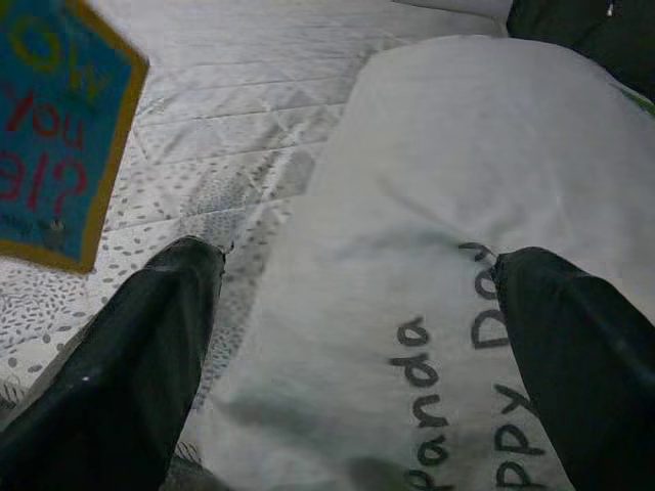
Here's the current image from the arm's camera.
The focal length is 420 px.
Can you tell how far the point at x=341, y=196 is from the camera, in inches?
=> around 11.1in
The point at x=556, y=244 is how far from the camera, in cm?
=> around 20.4cm
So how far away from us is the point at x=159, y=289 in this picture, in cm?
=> around 7.0cm
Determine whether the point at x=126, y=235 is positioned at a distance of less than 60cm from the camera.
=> yes
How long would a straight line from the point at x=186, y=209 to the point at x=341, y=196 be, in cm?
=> around 21.7cm
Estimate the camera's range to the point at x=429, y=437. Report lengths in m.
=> around 0.195m
